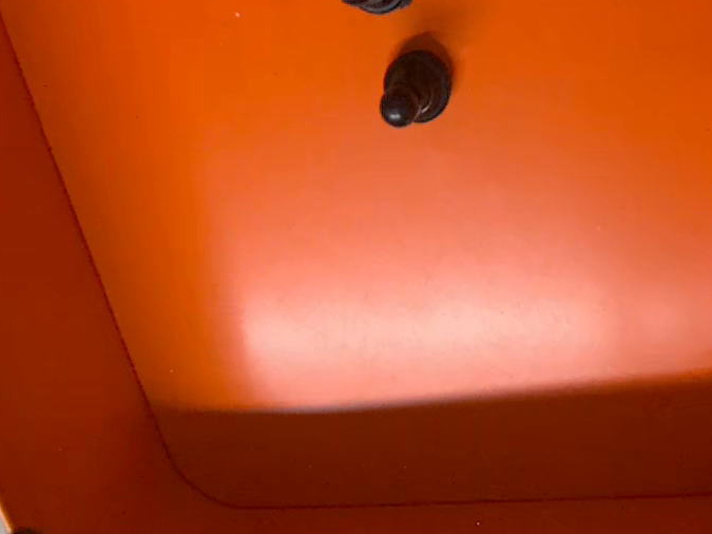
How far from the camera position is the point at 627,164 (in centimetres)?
15.7

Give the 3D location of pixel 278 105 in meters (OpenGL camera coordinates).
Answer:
(-0.019, 0.039, -0.176)

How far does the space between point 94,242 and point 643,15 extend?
158 millimetres

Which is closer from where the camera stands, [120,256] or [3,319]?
[3,319]

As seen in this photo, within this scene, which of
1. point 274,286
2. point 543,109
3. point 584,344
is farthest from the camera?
point 274,286

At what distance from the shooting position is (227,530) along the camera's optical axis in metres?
0.232

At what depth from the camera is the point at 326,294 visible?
0.643 feet

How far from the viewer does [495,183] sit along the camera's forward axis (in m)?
0.168

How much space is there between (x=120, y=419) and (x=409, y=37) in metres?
0.136

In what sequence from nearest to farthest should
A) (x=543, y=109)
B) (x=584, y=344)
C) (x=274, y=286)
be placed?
(x=543, y=109) < (x=584, y=344) < (x=274, y=286)

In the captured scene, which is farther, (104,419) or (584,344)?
(104,419)

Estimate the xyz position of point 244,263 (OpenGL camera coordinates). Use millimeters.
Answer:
(-30, 2, -200)

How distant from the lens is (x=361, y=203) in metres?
0.181

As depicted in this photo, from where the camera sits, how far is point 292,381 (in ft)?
0.696

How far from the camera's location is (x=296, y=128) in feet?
0.583

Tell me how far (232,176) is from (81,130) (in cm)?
4.5

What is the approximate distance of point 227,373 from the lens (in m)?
0.218

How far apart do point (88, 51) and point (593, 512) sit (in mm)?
175

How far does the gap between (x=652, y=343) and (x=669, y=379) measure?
10 millimetres

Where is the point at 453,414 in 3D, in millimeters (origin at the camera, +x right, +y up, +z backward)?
(27, -36, -200)

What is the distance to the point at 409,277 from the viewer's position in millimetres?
186

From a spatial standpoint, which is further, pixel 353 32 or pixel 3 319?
pixel 3 319

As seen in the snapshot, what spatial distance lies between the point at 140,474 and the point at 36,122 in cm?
10.1
